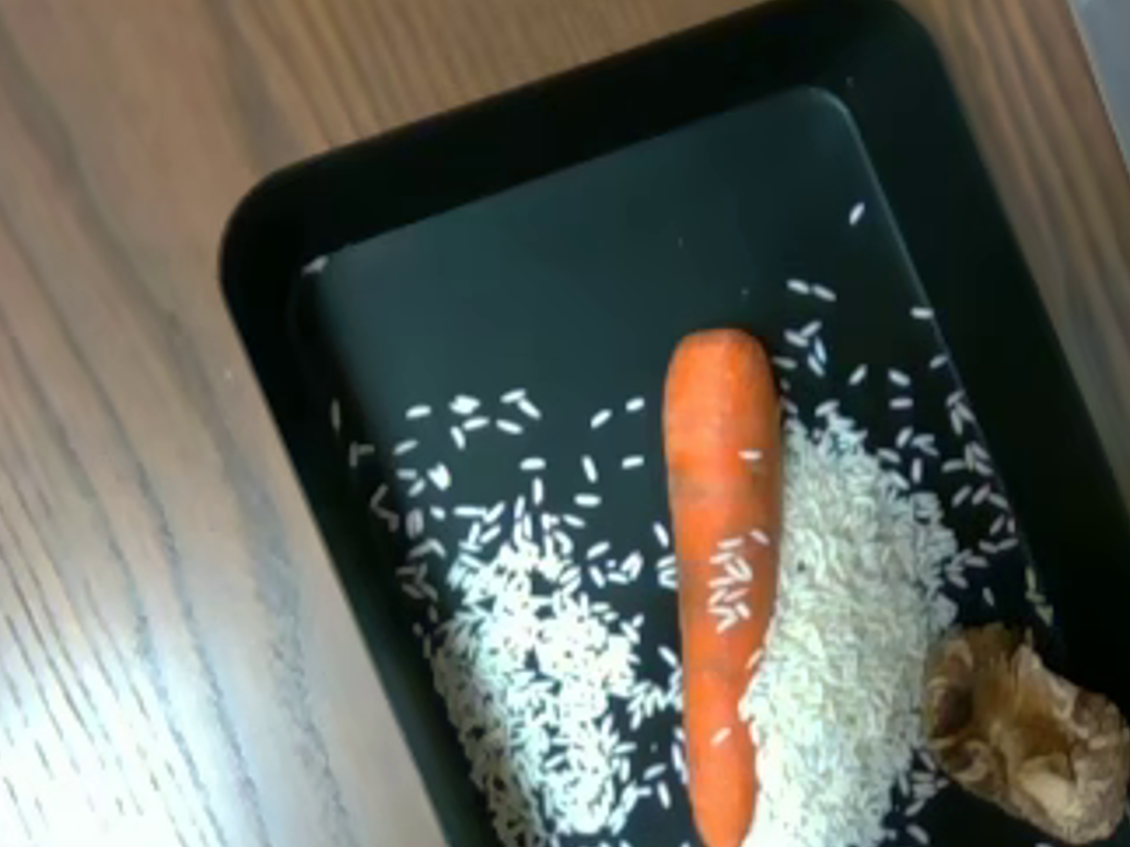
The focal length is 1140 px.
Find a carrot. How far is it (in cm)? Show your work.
Pixel: (725, 411)
Edges: (680, 593), (774, 593)
Size in pixels = 774 - 680 = 94 px
True size ≈ 2.4 cm
Depth = focal length * true size / size in pixels = 1140 * 2.4 / 94 = 29.1 cm
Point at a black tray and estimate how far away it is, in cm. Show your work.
Pixel: (484, 257)
Edges: (407, 731), (1100, 448)
Size in pixels = sqrt((1100 - 407)^2 + (731 - 448)^2) = 749 px
True size ≈ 19.7 cm
Depth = focal length * true size / size in pixels = 1140 * 19.7 / 749 = 30.0 cm
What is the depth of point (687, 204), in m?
0.317
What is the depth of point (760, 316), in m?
0.317
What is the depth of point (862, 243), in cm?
32.3
